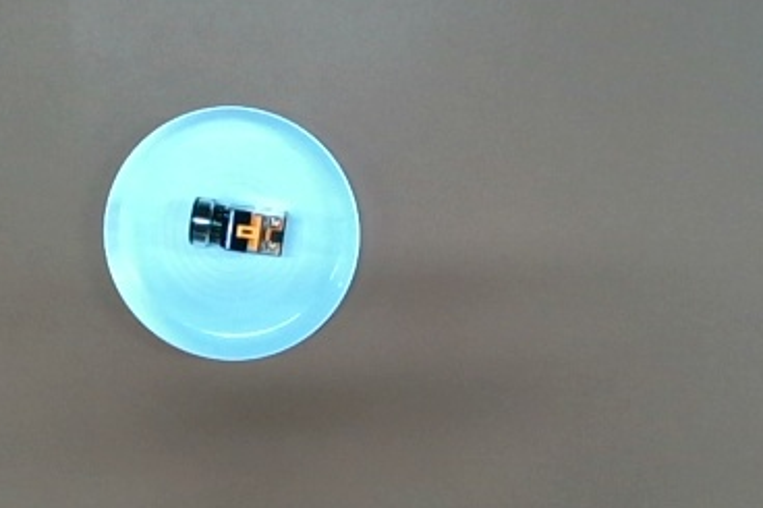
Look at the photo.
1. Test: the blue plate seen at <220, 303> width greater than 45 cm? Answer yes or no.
No
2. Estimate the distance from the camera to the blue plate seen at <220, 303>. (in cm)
60.9 cm
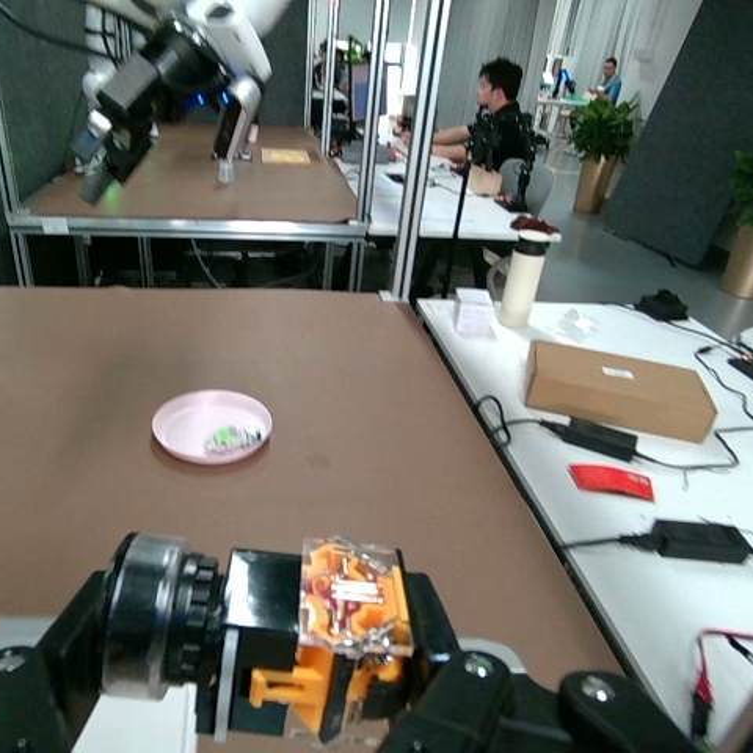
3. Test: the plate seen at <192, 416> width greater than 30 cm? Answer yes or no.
No
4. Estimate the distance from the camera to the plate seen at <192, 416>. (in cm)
97.3 cm
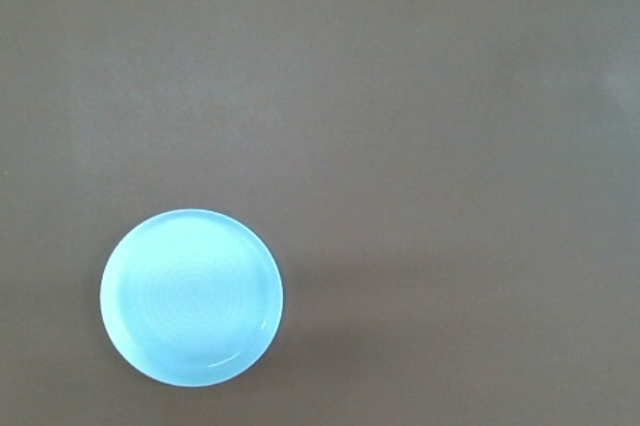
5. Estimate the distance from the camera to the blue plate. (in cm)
56.8 cm
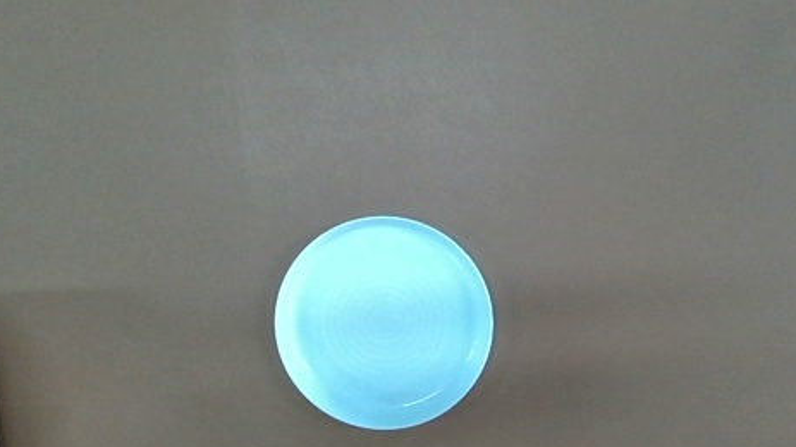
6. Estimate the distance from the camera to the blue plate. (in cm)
58.0 cm
